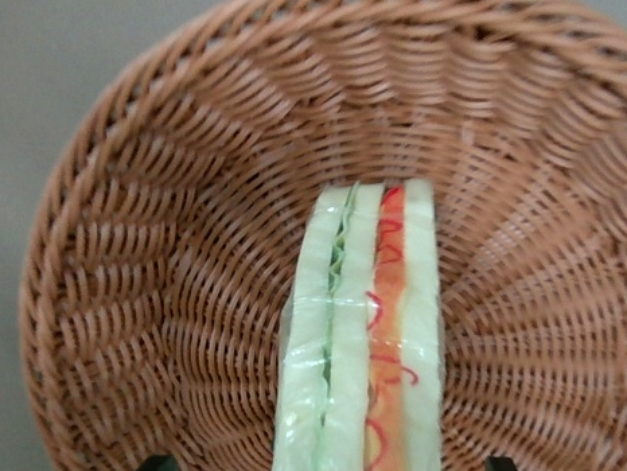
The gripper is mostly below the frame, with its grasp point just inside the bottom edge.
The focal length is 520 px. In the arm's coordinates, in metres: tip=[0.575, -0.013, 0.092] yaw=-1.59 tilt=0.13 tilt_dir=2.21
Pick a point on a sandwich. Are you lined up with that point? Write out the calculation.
Sandwich: at (359, 413)
Where the gripper would land: (334, 464)
Gap right in the picture ≈ 0.010 m
Gap up in the picture ≈ 0.021 m
Picture right, in the arm's axes = (cos(yaw), sin(yaw)) = (cos(-1.59), sin(-1.59)) = (-0.019, -1.000)
Picture up, in the arm's axes = (-sin(yaw), cos(yaw)) = (1.000, -0.019)
Move = gap right * picture right + gap up * picture up = 0.010 * (-0.019, -1.000) + 0.021 * (1.000, -0.019) = (0.021, -0.010) m
Goal = tip + move = (0.575, -0.013) + (0.021, -0.010) = (0.596, -0.023) m
Distance to move = sqrt(0.021^2 + (-0.010)^2) = 0.023 m
Lined up (within 0.02 m)? 0.023 >= 0.02, so no
